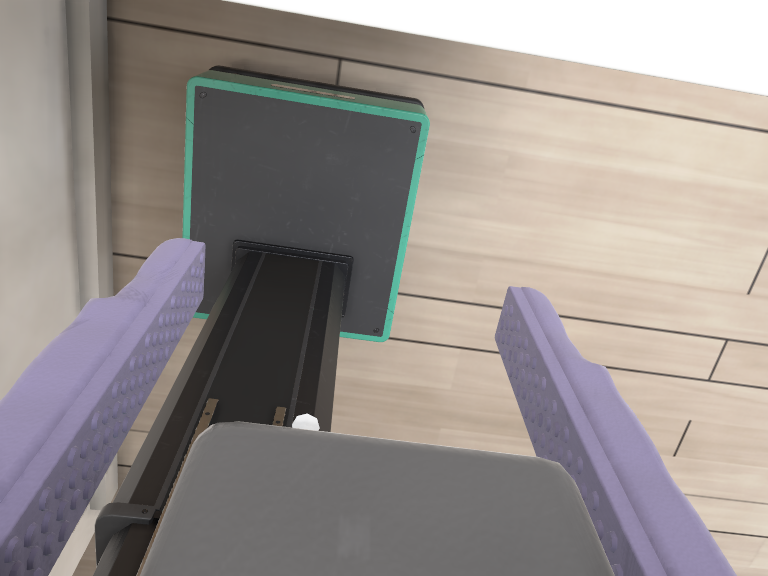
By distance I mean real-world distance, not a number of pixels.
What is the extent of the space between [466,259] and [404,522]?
135.2 centimetres

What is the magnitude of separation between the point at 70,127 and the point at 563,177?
3.217ft

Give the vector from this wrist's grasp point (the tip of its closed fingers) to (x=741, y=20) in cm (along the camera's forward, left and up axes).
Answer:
(15.4, -19.4, 14.1)

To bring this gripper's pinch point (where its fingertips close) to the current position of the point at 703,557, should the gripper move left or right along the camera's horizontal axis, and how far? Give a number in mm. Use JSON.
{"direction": "right", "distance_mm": 53}

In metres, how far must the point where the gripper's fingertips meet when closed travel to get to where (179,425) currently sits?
0.535

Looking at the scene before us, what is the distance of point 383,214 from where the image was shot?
42.43 inches

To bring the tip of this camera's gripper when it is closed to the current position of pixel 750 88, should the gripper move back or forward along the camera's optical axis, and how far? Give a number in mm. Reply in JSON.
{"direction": "forward", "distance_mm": 169}

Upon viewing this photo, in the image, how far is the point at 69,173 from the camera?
118.2cm

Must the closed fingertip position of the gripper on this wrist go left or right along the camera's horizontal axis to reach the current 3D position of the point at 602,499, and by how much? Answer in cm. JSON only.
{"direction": "right", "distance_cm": 4.3}

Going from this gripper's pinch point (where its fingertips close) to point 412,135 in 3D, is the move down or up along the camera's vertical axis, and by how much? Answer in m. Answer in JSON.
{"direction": "up", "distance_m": 0.253}

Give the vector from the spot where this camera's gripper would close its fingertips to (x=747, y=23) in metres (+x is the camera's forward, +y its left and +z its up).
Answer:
(0.155, -0.198, 0.139)

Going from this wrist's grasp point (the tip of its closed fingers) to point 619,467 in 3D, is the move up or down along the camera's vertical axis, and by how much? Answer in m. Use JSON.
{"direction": "down", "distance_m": 0.029}

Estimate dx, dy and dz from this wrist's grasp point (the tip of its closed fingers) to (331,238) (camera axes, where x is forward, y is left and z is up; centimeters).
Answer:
(92.6, 8.5, 8.9)

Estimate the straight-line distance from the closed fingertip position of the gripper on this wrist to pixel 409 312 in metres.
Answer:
1.268

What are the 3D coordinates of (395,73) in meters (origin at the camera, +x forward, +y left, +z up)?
(1.209, -0.023, 0.420)

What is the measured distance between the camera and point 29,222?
105.6cm

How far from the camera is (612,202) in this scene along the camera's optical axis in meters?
1.330

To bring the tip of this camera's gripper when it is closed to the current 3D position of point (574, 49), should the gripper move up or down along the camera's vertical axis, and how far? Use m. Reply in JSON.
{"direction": "up", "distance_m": 0.127}

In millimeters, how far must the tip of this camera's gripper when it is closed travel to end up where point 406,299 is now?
1252

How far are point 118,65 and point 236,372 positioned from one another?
0.773 meters
